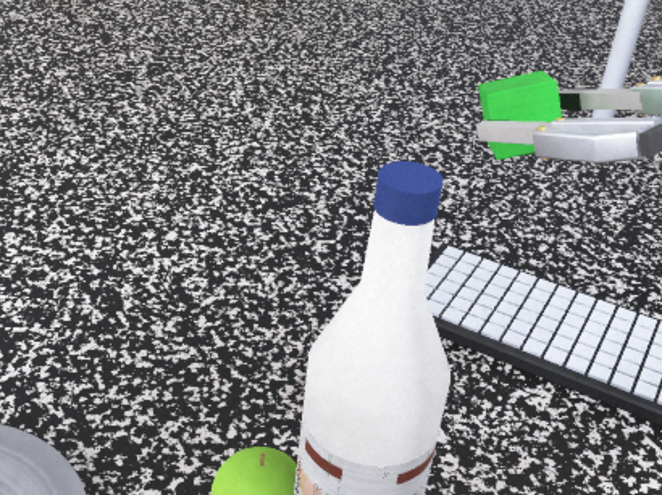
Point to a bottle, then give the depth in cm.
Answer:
[370,420], 43.8 cm

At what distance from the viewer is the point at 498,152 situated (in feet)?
1.713

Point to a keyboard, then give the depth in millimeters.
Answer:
(628,360), 761 millimeters

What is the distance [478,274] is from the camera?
846mm

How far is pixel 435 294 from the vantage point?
81.3 centimetres

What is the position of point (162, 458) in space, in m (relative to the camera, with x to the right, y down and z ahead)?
(-0.124, 0.155, 0.639)

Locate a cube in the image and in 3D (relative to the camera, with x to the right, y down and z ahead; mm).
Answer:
[520,105], at (110, -82, 513)

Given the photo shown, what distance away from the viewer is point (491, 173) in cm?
105.8

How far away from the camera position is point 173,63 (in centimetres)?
124.7

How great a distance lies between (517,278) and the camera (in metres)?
0.848

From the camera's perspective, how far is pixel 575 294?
2.756 ft

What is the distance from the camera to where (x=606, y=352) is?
0.768 meters

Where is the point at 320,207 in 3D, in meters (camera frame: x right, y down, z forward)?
(-0.011, -0.044, 0.956)
